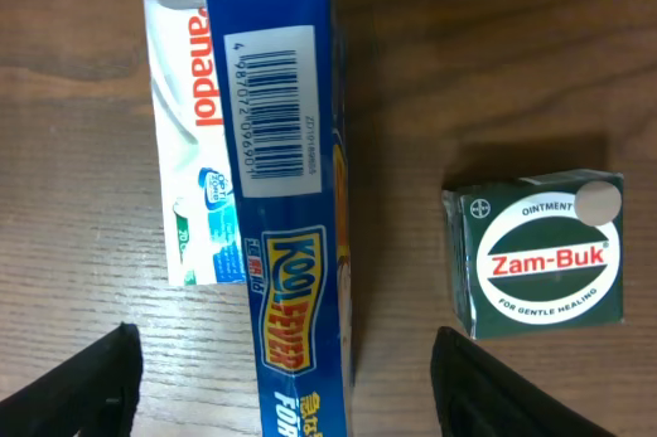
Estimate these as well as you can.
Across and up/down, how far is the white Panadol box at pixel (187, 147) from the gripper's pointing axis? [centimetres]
4.0 cm to the left; 2.6 cm up

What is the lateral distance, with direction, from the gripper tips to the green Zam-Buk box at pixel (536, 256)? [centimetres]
10.0 cm to the right

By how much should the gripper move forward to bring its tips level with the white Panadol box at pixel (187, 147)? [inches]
3.3 in

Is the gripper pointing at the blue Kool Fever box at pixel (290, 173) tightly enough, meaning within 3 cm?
no

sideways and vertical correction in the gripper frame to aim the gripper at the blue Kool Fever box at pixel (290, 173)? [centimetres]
0.1 cm to the right; 4.2 cm up

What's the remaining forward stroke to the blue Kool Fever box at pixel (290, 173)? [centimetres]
1.0 cm

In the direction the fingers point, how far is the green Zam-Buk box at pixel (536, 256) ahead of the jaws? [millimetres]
69 mm

